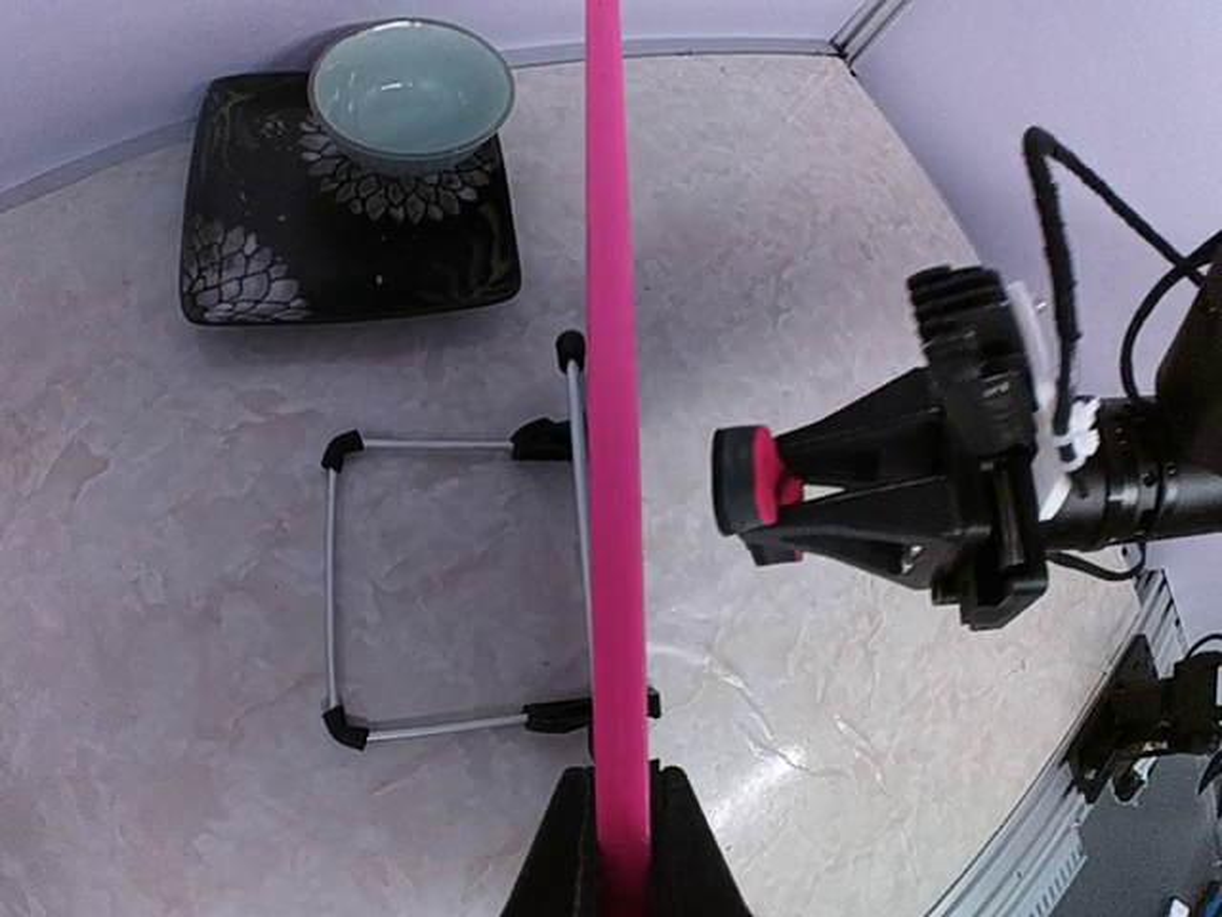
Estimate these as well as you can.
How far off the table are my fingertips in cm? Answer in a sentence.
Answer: The drop is 24.7 centimetres.
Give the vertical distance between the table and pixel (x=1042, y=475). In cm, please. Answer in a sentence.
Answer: It's 23.1 centimetres up.
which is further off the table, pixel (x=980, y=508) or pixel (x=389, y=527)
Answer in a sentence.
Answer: It's pixel (x=980, y=508).
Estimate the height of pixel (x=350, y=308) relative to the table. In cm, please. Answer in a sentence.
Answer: It's 1.5 centimetres up.
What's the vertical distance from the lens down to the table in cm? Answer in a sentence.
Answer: It's 34.5 centimetres up.
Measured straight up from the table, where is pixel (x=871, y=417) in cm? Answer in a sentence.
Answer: It's 18.5 centimetres up.
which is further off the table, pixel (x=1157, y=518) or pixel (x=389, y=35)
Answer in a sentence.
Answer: It's pixel (x=1157, y=518).
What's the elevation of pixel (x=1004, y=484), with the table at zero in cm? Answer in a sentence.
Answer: Its height is 21.8 centimetres.
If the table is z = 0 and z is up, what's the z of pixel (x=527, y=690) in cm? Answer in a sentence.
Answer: Its height is 0.0 centimetres.
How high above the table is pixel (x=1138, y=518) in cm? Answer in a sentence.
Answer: It's 23.8 centimetres up.
